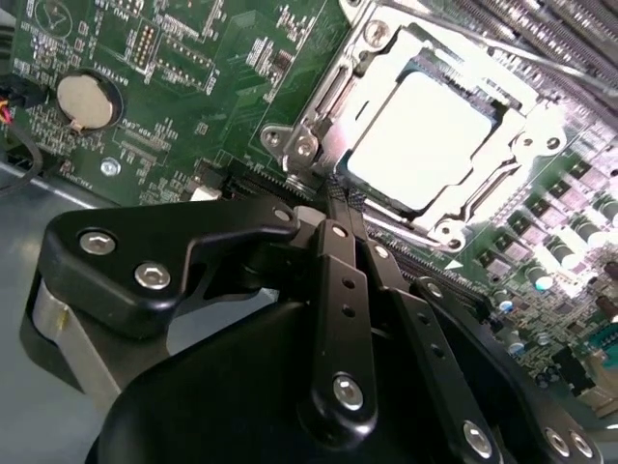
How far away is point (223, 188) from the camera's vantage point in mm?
149

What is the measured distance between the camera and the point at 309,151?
14.7 cm

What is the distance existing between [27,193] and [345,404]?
153 mm

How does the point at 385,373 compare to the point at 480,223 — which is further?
the point at 480,223

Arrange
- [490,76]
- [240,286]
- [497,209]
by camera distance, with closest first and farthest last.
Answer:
[240,286] < [490,76] < [497,209]

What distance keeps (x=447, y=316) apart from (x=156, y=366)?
7.6 cm

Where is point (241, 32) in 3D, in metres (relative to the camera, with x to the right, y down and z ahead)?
(-0.023, -0.068, 0.131)

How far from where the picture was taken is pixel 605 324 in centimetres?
19.7

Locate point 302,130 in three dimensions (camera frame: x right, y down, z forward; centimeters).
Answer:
(-0.2, -3.7, 14.4)

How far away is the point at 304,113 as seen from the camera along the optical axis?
0.141m

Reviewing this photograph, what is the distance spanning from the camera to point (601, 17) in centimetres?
12.3

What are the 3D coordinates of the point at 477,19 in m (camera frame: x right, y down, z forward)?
(0.056, -0.069, 0.125)

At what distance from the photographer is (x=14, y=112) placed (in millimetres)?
149

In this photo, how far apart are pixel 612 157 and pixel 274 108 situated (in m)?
0.134

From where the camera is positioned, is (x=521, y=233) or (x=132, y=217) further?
(x=521, y=233)

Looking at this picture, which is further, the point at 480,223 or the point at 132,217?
the point at 480,223

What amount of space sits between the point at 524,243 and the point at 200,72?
0.501 feet

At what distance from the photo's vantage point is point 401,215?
16.2 centimetres

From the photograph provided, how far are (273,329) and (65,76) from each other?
0.128 m

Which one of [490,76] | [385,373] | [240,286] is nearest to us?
[385,373]

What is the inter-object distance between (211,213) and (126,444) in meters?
0.058

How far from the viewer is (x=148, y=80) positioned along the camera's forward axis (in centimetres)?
14.1

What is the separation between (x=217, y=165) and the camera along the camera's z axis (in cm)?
15.7
